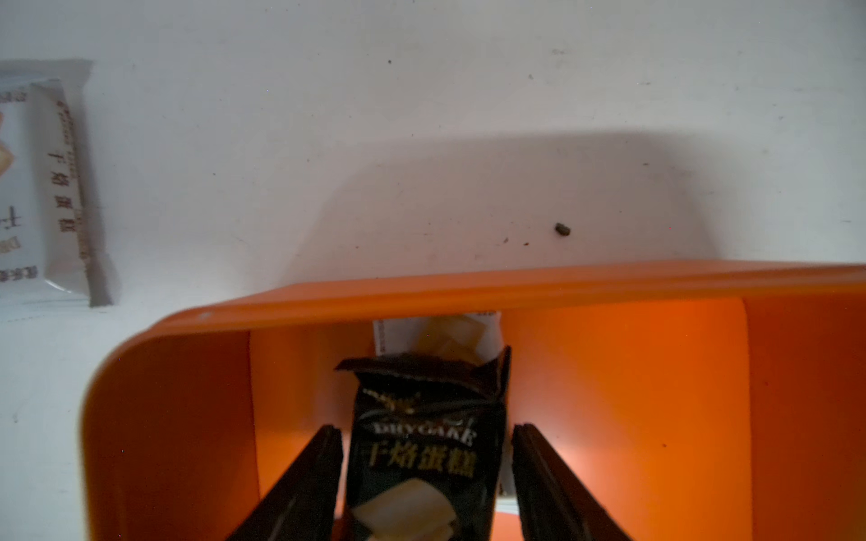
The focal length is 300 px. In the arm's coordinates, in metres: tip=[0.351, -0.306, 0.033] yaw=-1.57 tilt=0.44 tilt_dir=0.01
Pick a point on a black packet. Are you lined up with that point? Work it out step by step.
Black packet: at (428, 425)
Where the gripper would land: (428, 436)
Gap right in the picture ≈ 0.000 m
Gap up in the picture ≈ 0.010 m
Picture right, in the arm's axes = (cos(yaw), sin(yaw)) = (cos(-1.57), sin(-1.57)) = (0.001, -1.000)
Picture up, in the arm's axes = (-sin(yaw), cos(yaw)) = (1.000, 0.001)
Move = gap right × picture right + gap up × picture up = 0.000 × (0.001, -1.000) + 0.010 × (1.000, 0.001) = (0.010, 0.000) m
New position = tip + move = (0.351, -0.306) + (0.010, 0.000) = (0.361, -0.306) m
Distance to move = √(0.010² + 0.000²) = 0.010 m
Lined up (within 0.02 m)? 0.010 < 0.02, so yes
